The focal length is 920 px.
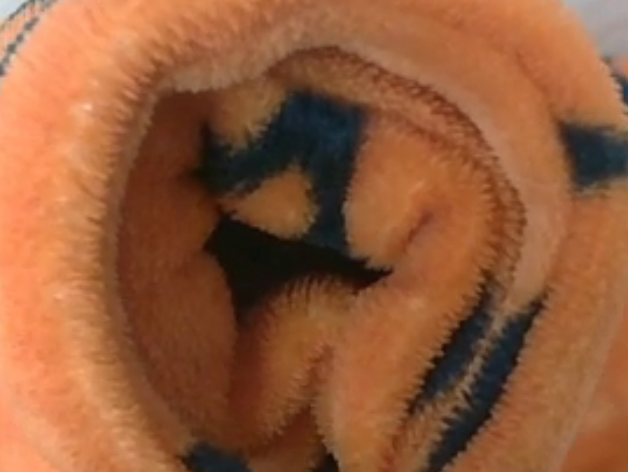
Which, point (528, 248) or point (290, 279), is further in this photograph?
point (290, 279)

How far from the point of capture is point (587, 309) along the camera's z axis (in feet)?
0.316

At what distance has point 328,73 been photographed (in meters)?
0.106

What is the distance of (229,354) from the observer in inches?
4.93

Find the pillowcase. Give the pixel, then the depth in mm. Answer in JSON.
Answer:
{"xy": [330, 129], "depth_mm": 109}

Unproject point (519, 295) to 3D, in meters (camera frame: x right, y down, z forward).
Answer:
(0.023, 0.007, 0.098)

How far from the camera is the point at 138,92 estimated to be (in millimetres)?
99

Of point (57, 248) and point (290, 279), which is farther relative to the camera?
point (290, 279)

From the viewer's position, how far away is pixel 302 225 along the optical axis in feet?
0.372

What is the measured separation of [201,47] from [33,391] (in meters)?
0.042

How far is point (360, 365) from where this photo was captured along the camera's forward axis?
0.106 meters

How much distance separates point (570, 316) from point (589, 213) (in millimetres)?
11

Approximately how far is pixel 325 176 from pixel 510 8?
29mm

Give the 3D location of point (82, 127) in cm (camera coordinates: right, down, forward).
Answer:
(-2.4, -1.1, 9.9)

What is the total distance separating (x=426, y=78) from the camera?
0.327ft

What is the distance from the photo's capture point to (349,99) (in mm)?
107

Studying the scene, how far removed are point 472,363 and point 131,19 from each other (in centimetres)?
5.0
